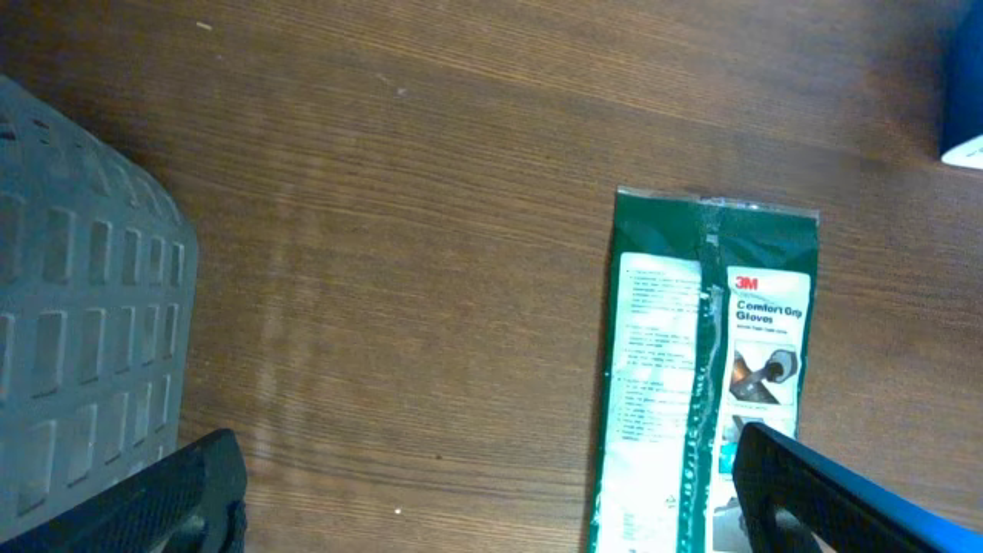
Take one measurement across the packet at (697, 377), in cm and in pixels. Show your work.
Actual size ≈ 12.9 cm
Endpoints: (605, 370), (801, 385)
Apparent size = √((801 − 605)² + (385 − 370)²) = 197 px
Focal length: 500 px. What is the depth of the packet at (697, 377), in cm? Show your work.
Distance from the camera = focal length × actual size / apparent size = 500 × 12.9 / 197 = 32.7 cm
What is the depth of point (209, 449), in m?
0.08
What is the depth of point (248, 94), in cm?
31.4
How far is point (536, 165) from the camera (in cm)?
32.9
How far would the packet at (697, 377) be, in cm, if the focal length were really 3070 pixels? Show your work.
Distance from the camera = focal length × actual size / apparent size = 3070 × 12.9 / 197 = 201.0 cm
